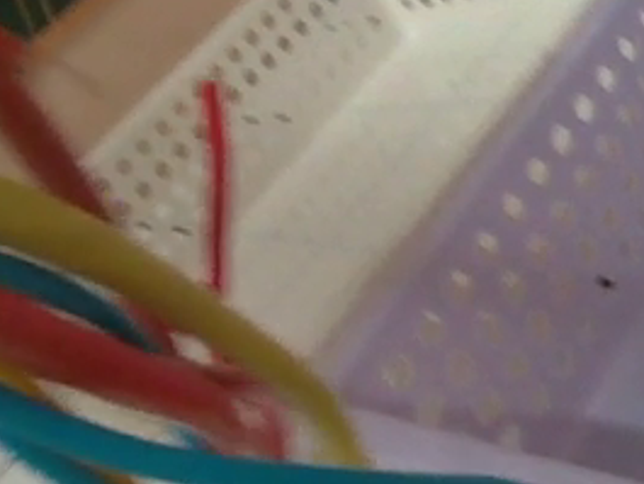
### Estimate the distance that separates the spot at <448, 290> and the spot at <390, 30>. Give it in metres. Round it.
0.35 m

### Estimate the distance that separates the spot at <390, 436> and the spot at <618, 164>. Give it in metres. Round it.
0.14 m

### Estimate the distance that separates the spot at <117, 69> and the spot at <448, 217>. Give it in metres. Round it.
0.48 m

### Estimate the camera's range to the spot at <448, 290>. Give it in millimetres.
253 mm

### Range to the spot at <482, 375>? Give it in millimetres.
261 mm

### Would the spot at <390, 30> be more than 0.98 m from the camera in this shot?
nope

